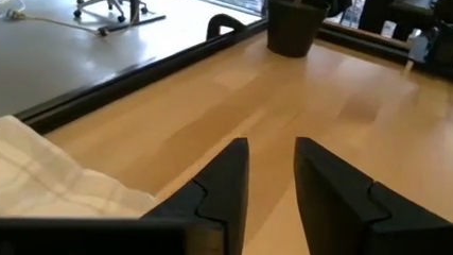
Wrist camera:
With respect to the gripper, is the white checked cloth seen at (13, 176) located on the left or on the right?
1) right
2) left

2) left

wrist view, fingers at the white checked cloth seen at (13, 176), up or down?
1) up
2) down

2) down

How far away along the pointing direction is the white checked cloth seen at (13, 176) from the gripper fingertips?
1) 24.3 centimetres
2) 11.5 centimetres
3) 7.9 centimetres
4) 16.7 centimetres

2) 11.5 centimetres

